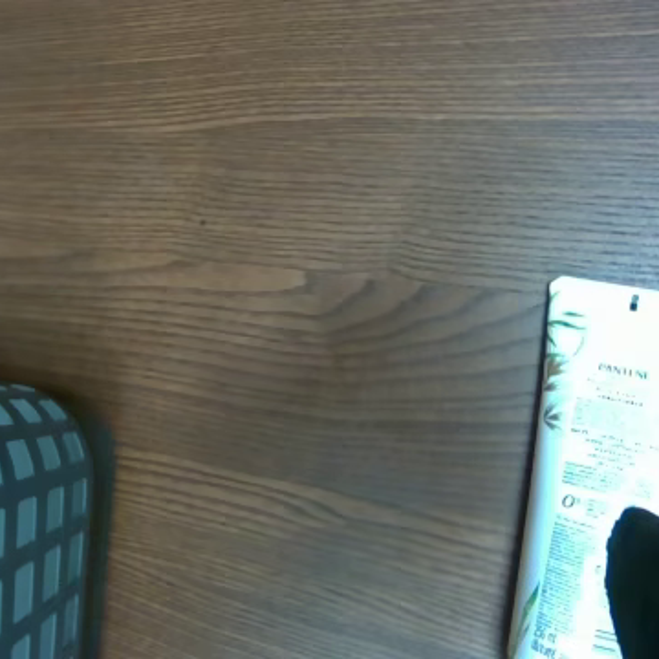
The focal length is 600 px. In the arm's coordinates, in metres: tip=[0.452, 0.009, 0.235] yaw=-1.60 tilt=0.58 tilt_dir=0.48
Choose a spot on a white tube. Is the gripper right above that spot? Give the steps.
White tube: pixel (636, 337)
Going straight down, the gripper lands at: (419, 413)
Gap right in the image ≈ 0.104 m
Gap up in the image ≈ 0.041 m
Image right, in the arm's axes = (cos(yaw), sin(yaw)) = (cos(-1.60), sin(-1.60)) = (-0.029, -1.000)
Image up, in the arm's axes = (-sin(yaw), cos(yaw)) = (1.000, -0.029)
Move = gap right · image right + gap up · image up = 0.104 · (-0.029, -1.000) + 0.041 · (1.000, -0.029) = (0.038, -0.105) m
Target = tip + move = (0.452, 0.009) + (0.038, -0.105) = (0.490, -0.096) m
Length of the move = √(0.038² + (-0.105)²) = 0.112 m
Lined up (within 0.02 m)? 0.112 ≥ 0.02, so no
